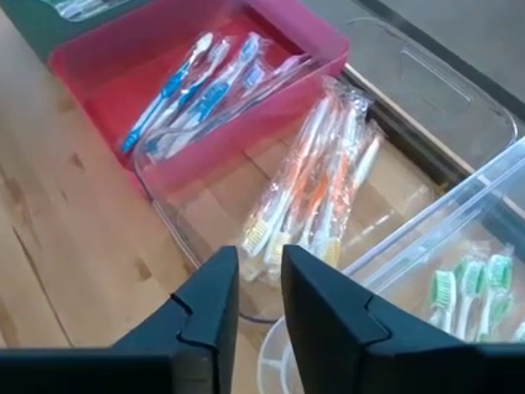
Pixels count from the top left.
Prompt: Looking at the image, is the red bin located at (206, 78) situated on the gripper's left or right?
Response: left

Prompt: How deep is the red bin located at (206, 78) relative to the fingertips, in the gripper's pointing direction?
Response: approx. 36.9 cm

